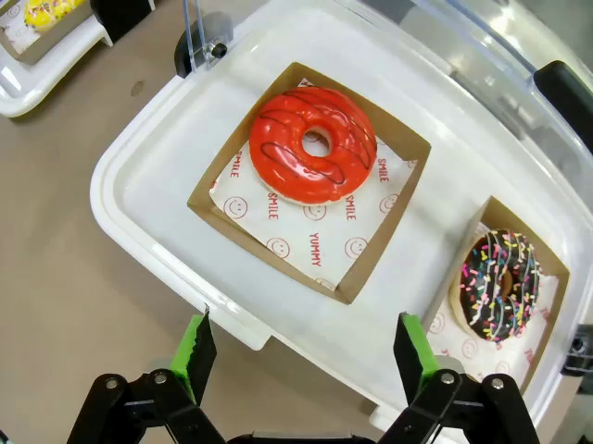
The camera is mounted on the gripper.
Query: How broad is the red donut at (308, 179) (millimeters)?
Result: My estimate is 88 millimeters.
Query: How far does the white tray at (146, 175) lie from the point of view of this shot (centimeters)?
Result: Close to 23.6 centimeters.
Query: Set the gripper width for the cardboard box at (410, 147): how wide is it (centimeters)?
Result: Best guess: 13.4 centimeters.
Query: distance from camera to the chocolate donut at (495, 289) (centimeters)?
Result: The depth is 22.4 centimeters.
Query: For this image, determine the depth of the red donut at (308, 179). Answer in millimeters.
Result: 224 millimeters from the camera.
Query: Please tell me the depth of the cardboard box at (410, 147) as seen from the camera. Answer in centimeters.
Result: Roughly 25.6 centimeters.
